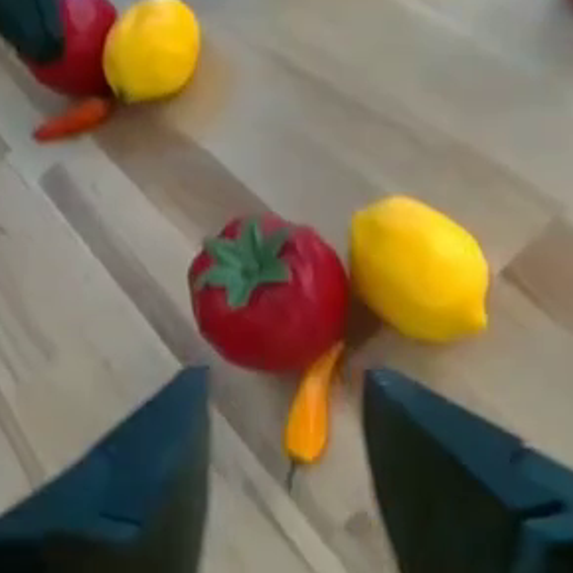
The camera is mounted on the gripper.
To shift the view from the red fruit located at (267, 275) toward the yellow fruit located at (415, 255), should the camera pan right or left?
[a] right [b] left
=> [a]
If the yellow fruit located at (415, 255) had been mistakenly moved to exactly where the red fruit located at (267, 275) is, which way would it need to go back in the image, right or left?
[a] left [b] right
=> [b]
